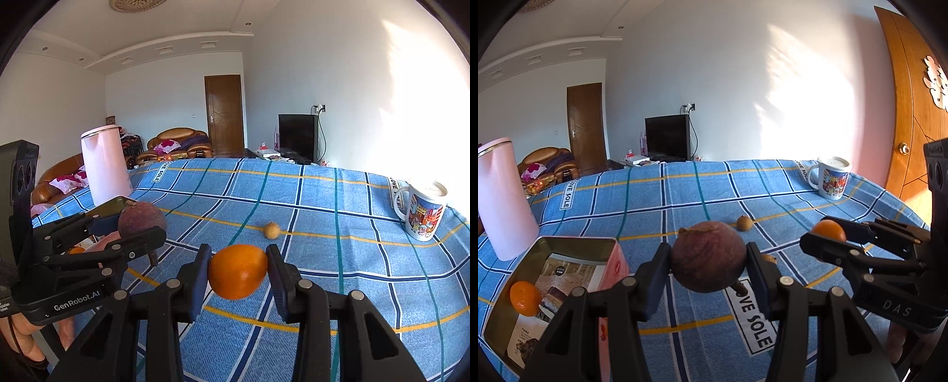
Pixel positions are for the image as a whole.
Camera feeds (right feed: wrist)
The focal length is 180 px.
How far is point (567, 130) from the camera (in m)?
2.78
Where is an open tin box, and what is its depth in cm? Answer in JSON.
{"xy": [575, 244], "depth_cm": 18.9}
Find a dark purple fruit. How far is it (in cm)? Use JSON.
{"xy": [709, 258], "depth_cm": 9.2}
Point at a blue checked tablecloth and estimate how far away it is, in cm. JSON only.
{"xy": [684, 206], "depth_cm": 34.6}
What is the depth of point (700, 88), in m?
1.43
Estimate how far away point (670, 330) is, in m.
0.14
